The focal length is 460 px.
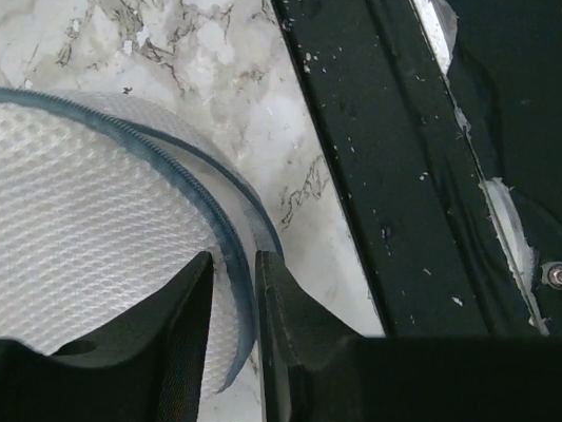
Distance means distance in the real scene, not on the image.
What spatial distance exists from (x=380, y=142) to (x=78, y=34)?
0.184m

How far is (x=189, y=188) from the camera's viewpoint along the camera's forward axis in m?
0.136

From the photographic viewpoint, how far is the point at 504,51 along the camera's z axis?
8.46 inches

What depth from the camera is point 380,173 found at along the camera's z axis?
0.739ft

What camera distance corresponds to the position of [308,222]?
9.06 inches

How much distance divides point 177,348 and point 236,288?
0.241 feet

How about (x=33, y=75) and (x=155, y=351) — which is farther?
(x=33, y=75)

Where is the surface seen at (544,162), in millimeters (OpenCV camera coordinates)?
(118, -22, 210)

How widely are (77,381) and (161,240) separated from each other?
0.101 metres

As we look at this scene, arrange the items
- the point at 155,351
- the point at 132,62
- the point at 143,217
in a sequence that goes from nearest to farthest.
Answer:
the point at 155,351, the point at 143,217, the point at 132,62

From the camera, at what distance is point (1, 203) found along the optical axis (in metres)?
0.128

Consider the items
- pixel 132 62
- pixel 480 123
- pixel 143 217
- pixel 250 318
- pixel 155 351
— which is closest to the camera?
pixel 155 351

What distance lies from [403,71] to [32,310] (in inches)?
7.55

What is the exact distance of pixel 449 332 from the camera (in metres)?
0.214

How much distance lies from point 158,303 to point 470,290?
16.3 cm

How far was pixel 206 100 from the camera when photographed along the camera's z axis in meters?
0.243

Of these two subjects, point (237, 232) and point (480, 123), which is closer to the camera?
point (237, 232)

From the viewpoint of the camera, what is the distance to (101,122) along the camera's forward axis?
0.412 feet

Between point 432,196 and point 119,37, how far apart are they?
0.191 metres

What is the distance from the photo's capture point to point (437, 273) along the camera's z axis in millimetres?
217

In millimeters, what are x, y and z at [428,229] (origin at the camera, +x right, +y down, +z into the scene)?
(69, 9, 219)

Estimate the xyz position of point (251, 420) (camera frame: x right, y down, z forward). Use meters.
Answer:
(-0.015, 0.105, 0.230)

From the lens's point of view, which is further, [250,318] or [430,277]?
[430,277]
